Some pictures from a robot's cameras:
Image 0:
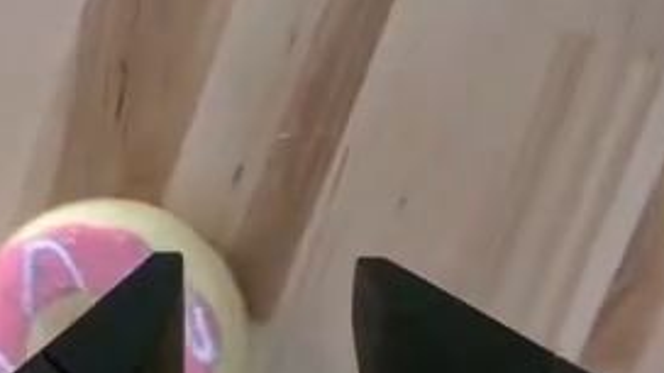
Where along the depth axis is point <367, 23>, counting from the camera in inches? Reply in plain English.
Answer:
About 9.9 inches.
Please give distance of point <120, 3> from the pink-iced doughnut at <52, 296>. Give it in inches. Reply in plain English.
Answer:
About 3.8 inches.
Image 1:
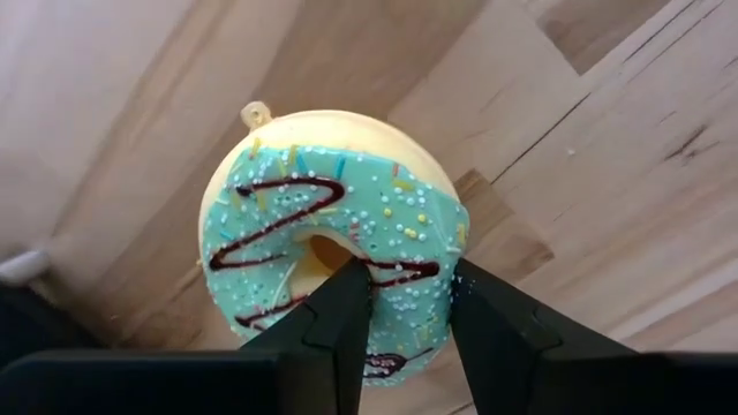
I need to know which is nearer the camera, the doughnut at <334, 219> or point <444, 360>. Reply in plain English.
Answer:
The doughnut at <334, 219> is closest.
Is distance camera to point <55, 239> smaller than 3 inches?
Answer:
No
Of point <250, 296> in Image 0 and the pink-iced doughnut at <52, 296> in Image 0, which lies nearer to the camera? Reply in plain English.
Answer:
The pink-iced doughnut at <52, 296> in Image 0 sits closer.
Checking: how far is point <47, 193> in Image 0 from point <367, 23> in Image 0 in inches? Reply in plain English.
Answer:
Looks like 4.7 inches.
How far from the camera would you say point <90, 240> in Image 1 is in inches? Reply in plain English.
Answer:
About 6.5 inches.
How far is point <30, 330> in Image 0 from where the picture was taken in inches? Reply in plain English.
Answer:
Approximately 8.8 inches.
